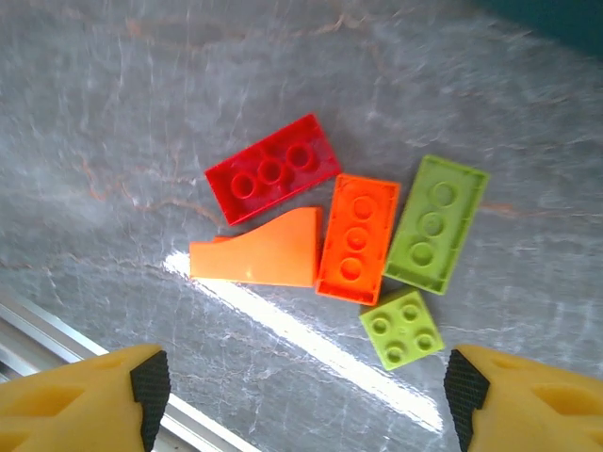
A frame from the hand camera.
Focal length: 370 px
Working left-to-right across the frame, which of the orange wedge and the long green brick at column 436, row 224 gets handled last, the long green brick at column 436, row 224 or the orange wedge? the long green brick
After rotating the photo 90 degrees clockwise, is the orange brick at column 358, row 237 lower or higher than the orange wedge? lower
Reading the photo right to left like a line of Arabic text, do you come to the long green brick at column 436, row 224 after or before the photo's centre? before
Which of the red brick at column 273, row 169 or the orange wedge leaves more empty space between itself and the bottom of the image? the red brick
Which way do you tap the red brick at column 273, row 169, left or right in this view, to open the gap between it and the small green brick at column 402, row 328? left
